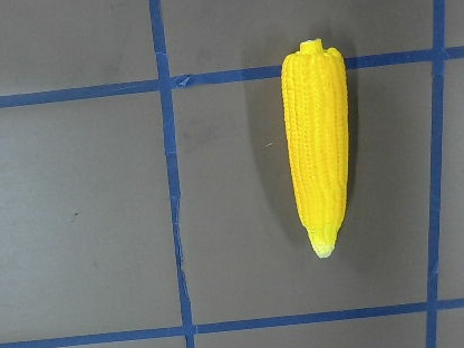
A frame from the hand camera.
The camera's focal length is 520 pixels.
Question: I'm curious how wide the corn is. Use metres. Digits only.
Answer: 0.047

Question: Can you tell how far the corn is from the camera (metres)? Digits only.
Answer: 0.406

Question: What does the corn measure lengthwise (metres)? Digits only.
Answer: 0.182

